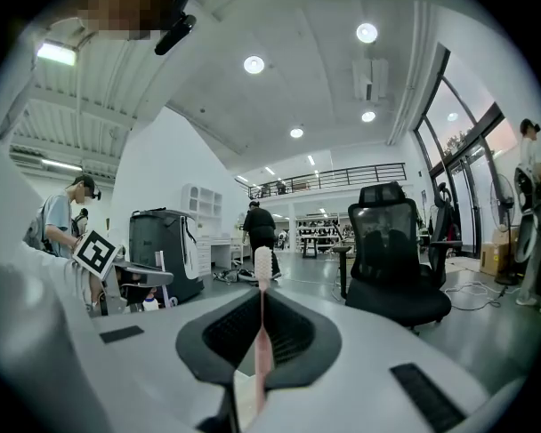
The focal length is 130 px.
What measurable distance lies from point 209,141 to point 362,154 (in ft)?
23.50

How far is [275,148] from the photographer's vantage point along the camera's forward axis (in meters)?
6.22

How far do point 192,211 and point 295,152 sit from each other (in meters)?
5.55

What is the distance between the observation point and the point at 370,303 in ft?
1.48

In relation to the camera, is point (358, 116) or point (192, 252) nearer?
point (192, 252)

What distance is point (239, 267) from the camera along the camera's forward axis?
9.833ft

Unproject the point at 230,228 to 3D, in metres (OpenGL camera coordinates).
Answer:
(-1.120, -0.319, -3.606)

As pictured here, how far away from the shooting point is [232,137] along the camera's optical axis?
5756 mm

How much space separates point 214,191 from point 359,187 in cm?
505.2

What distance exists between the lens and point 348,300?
1.742ft

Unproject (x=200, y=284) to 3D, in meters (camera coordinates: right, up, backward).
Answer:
(-0.891, -0.874, -1.477)

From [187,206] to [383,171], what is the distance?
680.4 centimetres

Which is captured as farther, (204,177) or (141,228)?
(204,177)

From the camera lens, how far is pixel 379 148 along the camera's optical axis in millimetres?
4618

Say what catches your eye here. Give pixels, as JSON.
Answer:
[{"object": "pink toothbrush", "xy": [262, 335]}, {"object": "white cup", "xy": [242, 396]}]

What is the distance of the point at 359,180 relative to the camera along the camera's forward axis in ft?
16.05

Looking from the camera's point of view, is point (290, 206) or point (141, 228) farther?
point (290, 206)

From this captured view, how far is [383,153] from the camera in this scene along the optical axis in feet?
14.74
